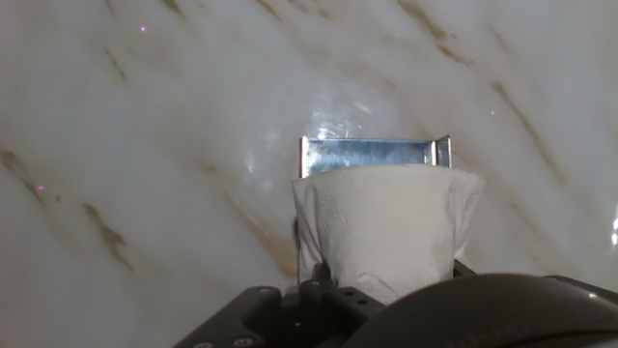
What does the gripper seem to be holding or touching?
It seems to be touching or holding something white and wrinkled, like paper or cloth, with a shiny metal piece just beyond it.
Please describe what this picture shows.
A dark gripper at the bottom edge is up against a wrinkled white paper-like or cloth-like item, with a shiny metal piece behind it, over a glossy white marble-look surface with brown veins.
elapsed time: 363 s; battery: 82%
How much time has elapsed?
The elapsed time is 363 s.
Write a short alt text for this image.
Wrist camera view of a black gripper, a white wrinkled item and a shiny metal piece on a marble-patterned surface.
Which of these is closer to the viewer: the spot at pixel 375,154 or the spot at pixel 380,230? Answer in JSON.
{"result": "spot at pixel 380,230"}
